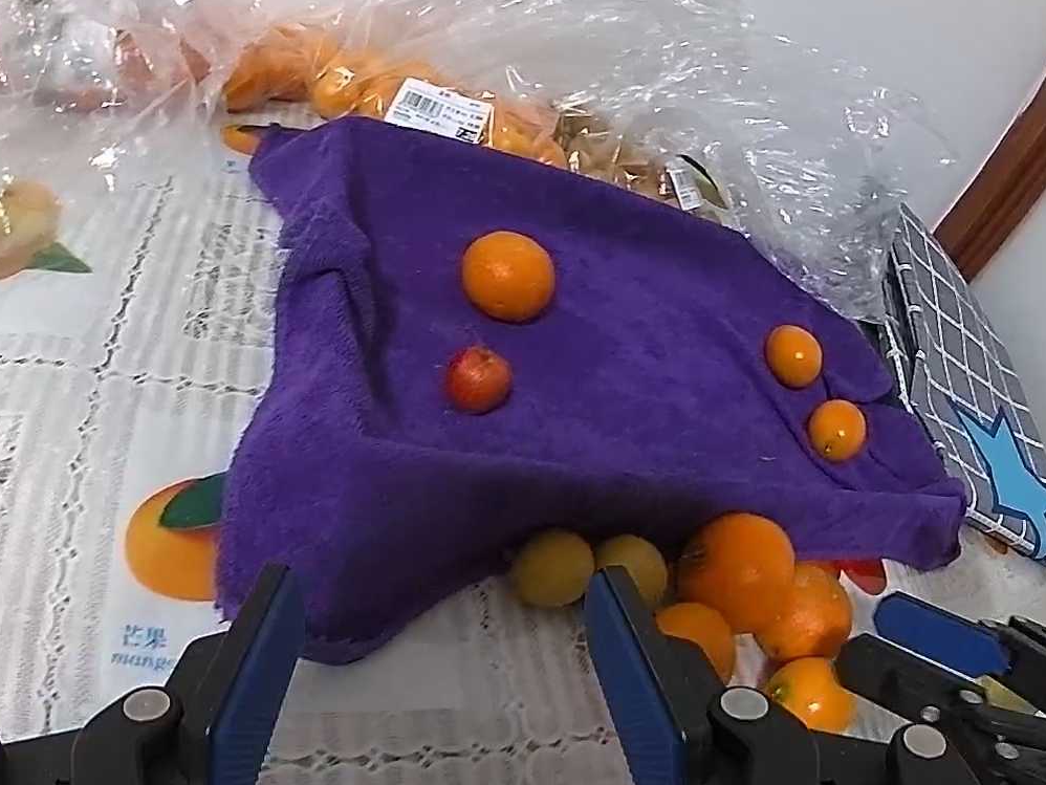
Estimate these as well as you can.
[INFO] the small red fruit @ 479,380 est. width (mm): 23
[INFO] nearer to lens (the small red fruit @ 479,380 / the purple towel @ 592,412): small red fruit
